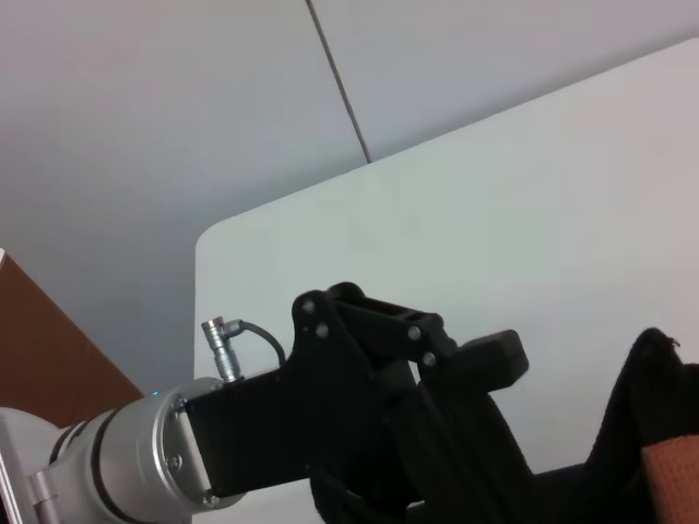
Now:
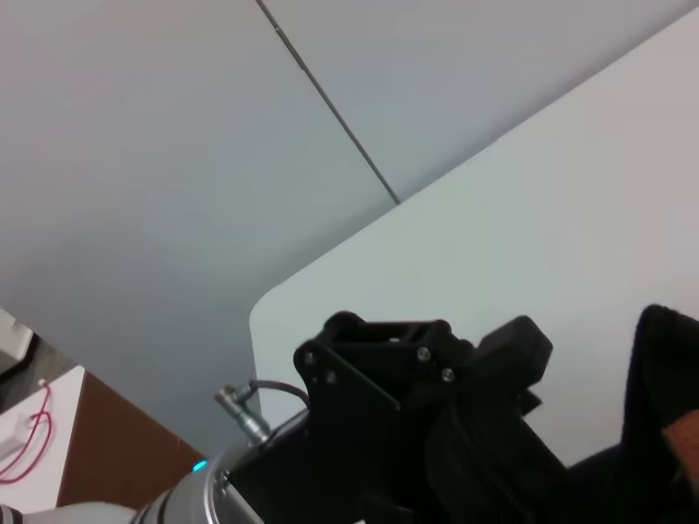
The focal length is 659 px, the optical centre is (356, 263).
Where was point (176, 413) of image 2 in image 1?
[98, 321]
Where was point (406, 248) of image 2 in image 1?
[371, 209]
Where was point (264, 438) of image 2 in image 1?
[232, 377]
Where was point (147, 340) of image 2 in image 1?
[84, 243]
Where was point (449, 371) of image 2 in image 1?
[431, 356]
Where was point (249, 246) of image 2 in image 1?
[210, 171]
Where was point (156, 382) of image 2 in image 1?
[84, 287]
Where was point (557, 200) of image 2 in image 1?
[526, 195]
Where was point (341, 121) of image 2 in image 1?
[332, 66]
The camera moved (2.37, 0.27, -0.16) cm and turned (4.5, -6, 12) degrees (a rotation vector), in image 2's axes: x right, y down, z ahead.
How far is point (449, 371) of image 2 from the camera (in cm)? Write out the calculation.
In image 1: (431, 356)
Lens distortion: small
Corrected for the turn = (431, 356) rotated by (-4.5, 6, -12) degrees = (527, 386)
Parallax in x = 527 − 449 = 78 px
Pixels from centre = 527 − 356 = 171 px
Depth = (focal length × move right − pixels from centre × move ahead) / parallax = (659 × 2.37 − 171 × (-0.16)) / 78 = (1561.83 − (-27.36)) / 78 = 1589.19 / 78 = 20.4 cm
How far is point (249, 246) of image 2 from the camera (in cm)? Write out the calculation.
In image 1: (210, 171)
Lens distortion: small
Corrected for the turn = (210, 171) rotated by (-4.5, 6, -12) degrees = (271, 249)
Parallax in x = 271 − 249 = 22 px
Pixels from centre = 271 − 356 = -85 px
Depth = (focal length × move right − pixels from centre × move ahead) / parallax = (659 × 2.37 − (-85) × (-0.16)) / 22 = (1561.83 − 13.6) / 22 = 1548.23 / 22 = 70.4 cm
